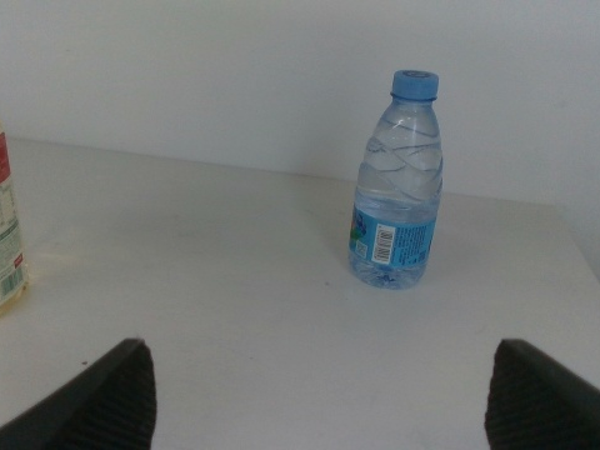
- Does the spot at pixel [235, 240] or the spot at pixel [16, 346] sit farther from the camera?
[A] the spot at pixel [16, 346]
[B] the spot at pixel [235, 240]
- [B]
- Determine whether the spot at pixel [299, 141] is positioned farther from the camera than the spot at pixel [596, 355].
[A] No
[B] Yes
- [B]
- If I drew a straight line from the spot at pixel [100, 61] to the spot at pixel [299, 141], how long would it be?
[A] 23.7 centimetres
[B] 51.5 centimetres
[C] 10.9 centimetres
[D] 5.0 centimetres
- [A]
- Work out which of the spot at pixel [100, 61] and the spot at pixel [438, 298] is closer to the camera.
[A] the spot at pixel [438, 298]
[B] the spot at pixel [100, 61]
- [A]
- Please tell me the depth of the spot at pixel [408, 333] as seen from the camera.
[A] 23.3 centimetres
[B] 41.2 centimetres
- [B]
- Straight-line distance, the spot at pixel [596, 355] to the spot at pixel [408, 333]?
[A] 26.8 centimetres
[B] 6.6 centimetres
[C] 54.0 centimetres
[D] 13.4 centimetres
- [D]
